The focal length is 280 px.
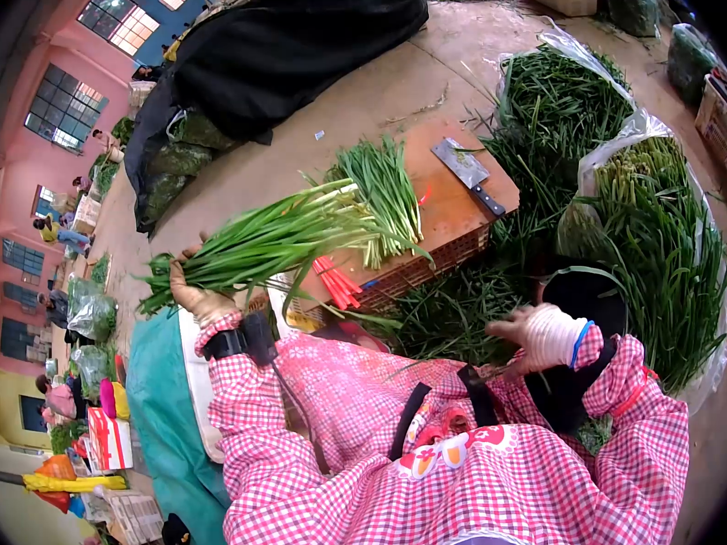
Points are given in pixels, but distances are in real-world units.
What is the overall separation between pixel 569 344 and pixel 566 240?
387mm

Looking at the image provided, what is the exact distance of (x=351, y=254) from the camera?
27.61 inches

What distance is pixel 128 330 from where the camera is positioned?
155.9 cm

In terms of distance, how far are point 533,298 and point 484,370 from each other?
0.360 metres

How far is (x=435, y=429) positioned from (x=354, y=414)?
0.152 m

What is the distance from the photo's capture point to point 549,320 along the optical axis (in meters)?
0.319

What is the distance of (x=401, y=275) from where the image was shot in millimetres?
719

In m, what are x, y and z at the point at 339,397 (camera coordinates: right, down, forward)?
(-0.042, 0.223, 0.469)

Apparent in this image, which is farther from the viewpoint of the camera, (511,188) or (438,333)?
(438,333)

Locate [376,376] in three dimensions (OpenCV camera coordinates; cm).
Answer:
(2.8, 21.7, 56.2)

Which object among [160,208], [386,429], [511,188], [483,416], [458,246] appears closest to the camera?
[483,416]

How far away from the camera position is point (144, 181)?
1373 millimetres

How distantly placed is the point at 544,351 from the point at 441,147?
1.921ft

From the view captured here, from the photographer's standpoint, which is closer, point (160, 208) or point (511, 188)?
point (511, 188)

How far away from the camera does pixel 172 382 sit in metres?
0.738

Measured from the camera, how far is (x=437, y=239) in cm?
62.4

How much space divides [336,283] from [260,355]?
13.39 inches

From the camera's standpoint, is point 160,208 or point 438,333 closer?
point 438,333

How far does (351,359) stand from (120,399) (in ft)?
7.141

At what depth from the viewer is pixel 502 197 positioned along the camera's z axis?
57.3 centimetres

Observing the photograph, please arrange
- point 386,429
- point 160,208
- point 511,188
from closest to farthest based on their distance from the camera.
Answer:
point 386,429 < point 511,188 < point 160,208

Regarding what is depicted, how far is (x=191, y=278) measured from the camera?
34.8 centimetres

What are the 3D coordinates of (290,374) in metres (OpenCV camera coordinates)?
(-0.135, 0.190, 0.489)
